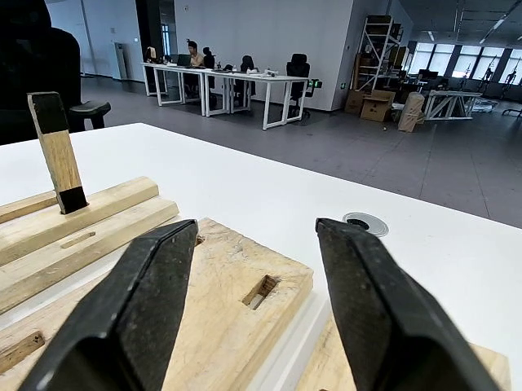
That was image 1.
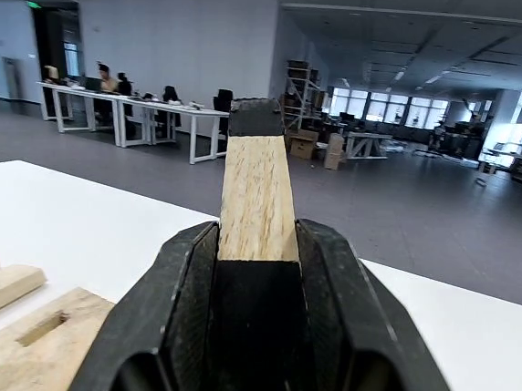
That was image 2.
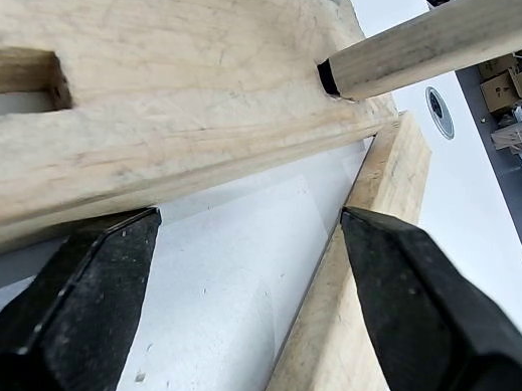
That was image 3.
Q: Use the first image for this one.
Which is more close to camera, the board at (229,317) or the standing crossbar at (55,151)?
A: the board
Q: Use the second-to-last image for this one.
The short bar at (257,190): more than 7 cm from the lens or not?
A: yes
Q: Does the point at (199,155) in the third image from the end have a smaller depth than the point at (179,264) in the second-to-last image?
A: no
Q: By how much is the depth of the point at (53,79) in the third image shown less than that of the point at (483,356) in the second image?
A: 22 cm
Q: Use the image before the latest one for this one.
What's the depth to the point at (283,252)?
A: ~9 cm
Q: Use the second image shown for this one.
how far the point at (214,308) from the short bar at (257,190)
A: ~5 cm
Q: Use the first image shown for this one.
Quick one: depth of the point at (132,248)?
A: ~7 cm
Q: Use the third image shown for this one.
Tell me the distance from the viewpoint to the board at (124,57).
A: ~7 cm
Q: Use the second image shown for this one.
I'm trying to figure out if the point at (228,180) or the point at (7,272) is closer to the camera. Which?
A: the point at (228,180)
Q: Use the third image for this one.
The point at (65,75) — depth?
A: ~6 cm
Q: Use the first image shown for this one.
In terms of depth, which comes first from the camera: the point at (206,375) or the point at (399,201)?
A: the point at (206,375)
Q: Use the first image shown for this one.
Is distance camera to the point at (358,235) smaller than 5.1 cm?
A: no
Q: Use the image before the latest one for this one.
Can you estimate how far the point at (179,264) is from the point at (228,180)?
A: ~5 cm
